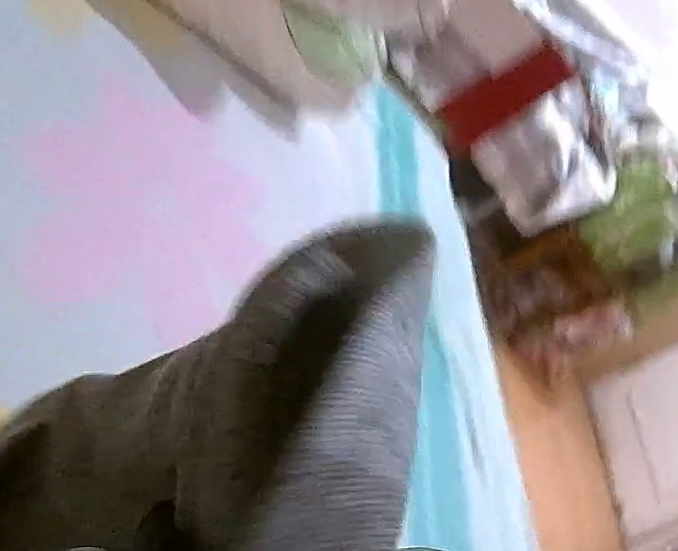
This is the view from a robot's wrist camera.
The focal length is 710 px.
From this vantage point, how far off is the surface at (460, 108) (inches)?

50.1

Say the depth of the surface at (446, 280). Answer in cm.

91.8

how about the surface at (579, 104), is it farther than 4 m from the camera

Nope.

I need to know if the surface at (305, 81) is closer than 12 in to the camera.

Nope.

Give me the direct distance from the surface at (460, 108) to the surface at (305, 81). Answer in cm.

61.9

